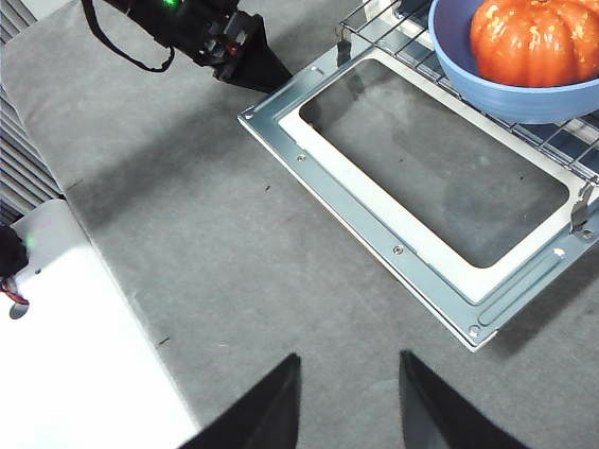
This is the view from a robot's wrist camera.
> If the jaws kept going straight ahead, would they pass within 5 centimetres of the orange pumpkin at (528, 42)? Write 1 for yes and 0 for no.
0
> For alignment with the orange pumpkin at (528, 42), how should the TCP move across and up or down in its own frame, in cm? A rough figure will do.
right by 10, then up by 8
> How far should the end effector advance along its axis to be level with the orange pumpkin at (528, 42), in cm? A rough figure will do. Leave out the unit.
19
